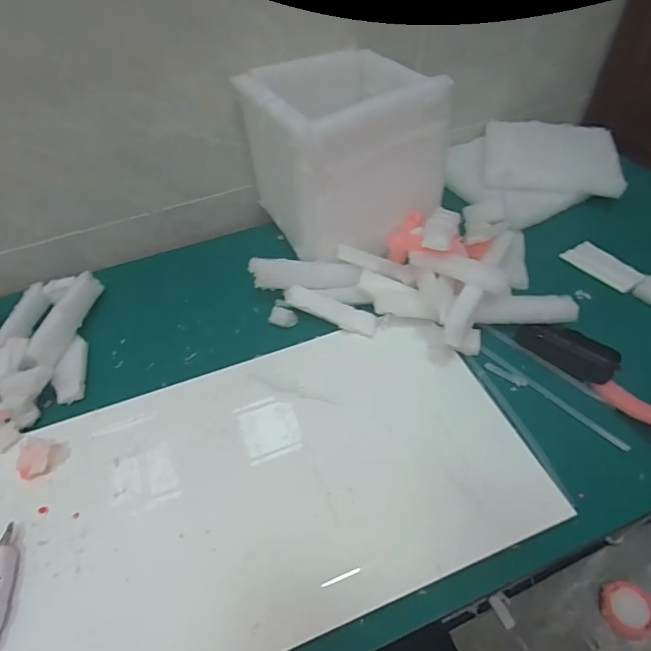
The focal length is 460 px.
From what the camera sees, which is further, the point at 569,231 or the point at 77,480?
the point at 569,231

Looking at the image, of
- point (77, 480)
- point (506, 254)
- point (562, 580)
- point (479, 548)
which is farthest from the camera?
point (562, 580)

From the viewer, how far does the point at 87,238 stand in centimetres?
69.8

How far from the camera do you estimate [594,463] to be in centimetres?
47.1

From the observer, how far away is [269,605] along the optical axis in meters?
0.397

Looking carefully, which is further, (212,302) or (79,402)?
(212,302)

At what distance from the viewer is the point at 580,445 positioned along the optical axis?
484 mm

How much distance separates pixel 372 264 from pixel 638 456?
36.7 cm

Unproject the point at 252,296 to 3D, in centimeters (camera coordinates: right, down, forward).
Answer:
(-10.3, -4.2, 65.8)

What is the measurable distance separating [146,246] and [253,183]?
0.201m

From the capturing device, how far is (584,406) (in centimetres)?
51.3

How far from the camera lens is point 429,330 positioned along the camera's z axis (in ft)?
1.920

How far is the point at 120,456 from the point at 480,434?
0.385 meters

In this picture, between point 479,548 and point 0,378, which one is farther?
point 0,378

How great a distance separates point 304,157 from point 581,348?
397 mm

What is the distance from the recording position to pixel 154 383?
22.46 inches

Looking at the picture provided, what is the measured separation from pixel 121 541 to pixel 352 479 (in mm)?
228

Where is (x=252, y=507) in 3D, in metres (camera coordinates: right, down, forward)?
(-0.072, 0.178, 0.452)

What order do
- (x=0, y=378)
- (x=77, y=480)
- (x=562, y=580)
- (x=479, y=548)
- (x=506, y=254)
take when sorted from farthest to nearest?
(x=562, y=580) > (x=506, y=254) > (x=0, y=378) > (x=77, y=480) > (x=479, y=548)

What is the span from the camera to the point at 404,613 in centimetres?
39.7

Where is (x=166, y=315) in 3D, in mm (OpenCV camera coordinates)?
(-224, -14, 649)

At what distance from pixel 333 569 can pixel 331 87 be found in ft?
2.021

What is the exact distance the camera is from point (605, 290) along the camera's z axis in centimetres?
63.9
